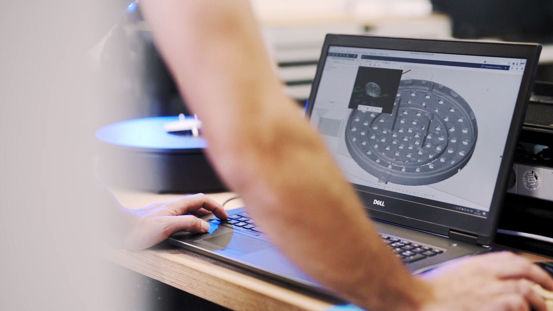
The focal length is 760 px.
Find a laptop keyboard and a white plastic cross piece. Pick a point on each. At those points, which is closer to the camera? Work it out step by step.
Laptop keyboard: pixel (391, 242), depth ≈ 90.9 cm
White plastic cross piece: pixel (184, 125), depth ≈ 127.6 cm
Comparison: 90.9 < 127.6
Closer: laptop keyboard
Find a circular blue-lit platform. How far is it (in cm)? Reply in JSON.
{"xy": [154, 158], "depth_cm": 113.9}
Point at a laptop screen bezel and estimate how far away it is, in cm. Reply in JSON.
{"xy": [428, 212], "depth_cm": 96.2}
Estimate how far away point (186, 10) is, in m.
0.663
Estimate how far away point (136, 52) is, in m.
1.577
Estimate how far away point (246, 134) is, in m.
0.673
